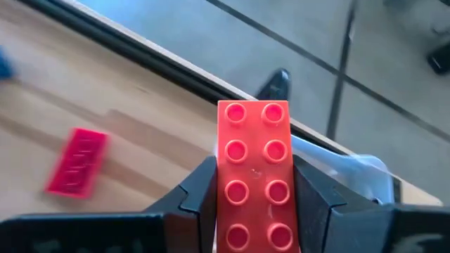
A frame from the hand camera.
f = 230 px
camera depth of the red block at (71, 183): 20.8 centimetres
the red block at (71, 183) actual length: 6.4 centimetres
